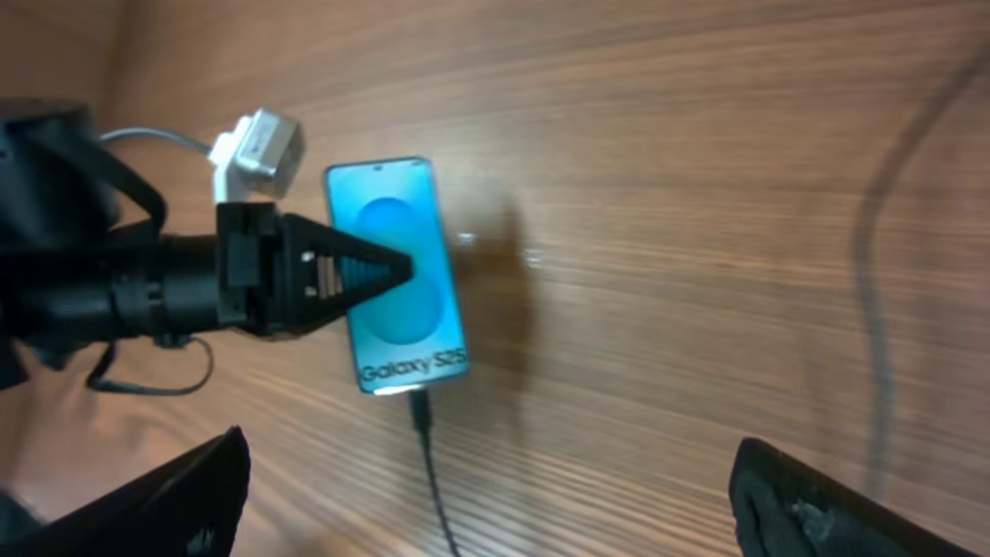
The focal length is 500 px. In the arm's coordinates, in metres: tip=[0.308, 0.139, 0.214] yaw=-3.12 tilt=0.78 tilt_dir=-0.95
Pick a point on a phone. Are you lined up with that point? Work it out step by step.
Phone: at (407, 331)
Going straight down, the gripper lands at: (683, 404)
Error right in the picture ≈ -0.143 m
Error up in the picture ≈ 0.041 m
Picture right, in the arm's axes = (cos(yaw), sin(yaw)) = (cos(-3.12), sin(-3.12)) = (-1.000, -0.022)
Picture up, in the arm's axes = (-sin(yaw), cos(yaw)) = (0.022, -1.000)
Move = error right · picture right + error up · picture up = -0.143 · (-1.000, -0.022) + 0.041 · (0.022, -1.000) = (0.144, -0.038) m
Target = tip + move = (0.308, 0.139) + (0.144, -0.038) = (0.452, 0.101) m
Length of the move = √(0.144² + (-0.038)²) = 0.149 m
Lined up (within 0.02 m)? 0.149 ≥ 0.02, so no
